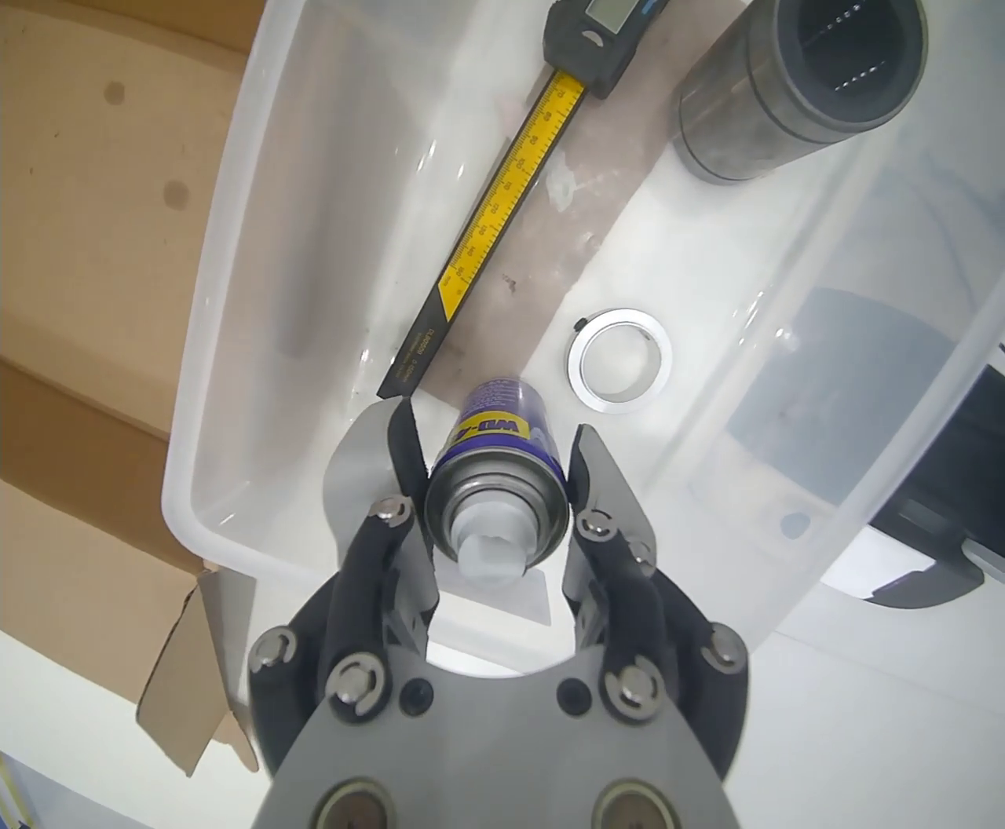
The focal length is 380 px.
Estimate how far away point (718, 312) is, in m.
0.177
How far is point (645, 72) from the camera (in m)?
0.147
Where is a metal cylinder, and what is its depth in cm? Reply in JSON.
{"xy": [801, 76], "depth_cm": 8.9}
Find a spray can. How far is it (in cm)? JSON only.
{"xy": [497, 505], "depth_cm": 10.2}
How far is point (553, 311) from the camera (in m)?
0.181
